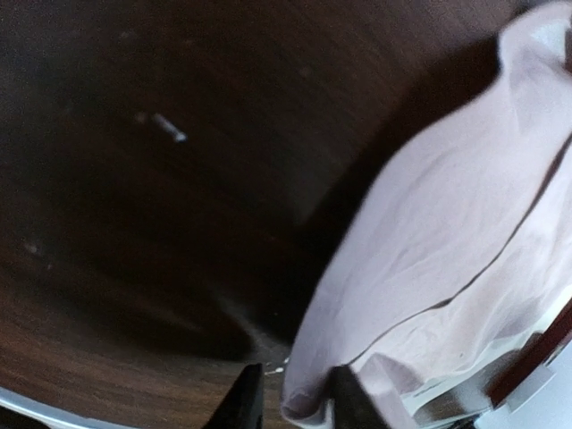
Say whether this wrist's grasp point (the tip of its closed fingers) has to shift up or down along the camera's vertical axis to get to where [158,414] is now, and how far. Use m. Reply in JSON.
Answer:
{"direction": "down", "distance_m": 0.032}

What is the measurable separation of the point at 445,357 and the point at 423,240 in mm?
113

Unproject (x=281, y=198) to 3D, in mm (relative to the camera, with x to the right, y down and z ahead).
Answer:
(-3, -6, 70)

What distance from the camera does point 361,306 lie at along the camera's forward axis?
9.8 cm

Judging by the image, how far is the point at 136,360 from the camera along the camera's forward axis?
0.274 ft

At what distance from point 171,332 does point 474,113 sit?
11.1 cm

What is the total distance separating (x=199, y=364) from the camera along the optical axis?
0.306 ft

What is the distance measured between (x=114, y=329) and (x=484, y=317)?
0.599 ft

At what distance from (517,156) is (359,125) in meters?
0.072

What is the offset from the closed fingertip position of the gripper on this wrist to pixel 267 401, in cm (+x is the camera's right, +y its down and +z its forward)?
(-1.3, 3.0, 2.9)

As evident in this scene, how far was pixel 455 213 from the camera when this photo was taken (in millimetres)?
93

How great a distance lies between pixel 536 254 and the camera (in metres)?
0.136

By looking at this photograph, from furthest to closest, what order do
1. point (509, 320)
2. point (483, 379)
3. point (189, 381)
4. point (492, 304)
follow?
point (483, 379) > point (509, 320) > point (492, 304) > point (189, 381)

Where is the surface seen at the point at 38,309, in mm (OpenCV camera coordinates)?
(-74, 25, 63)

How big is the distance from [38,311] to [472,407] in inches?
23.78

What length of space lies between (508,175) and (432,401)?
240 mm

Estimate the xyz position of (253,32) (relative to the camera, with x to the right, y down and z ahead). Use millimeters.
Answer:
(-8, -36, 49)

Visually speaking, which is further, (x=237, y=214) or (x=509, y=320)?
(x=509, y=320)

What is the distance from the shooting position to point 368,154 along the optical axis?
0.071 m

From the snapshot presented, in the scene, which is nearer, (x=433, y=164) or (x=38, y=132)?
(x=38, y=132)

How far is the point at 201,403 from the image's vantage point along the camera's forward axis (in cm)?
10.9

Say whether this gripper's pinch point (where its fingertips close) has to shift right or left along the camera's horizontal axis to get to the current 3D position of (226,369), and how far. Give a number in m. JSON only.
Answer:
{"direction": "left", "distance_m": 0.026}

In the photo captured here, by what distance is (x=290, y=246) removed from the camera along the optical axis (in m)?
0.078

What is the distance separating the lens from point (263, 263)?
0.256ft

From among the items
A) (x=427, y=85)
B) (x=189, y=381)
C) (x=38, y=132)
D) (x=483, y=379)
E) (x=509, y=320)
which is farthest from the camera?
(x=483, y=379)

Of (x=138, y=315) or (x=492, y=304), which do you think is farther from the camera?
(x=492, y=304)

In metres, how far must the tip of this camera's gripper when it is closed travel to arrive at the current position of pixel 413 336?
0.067
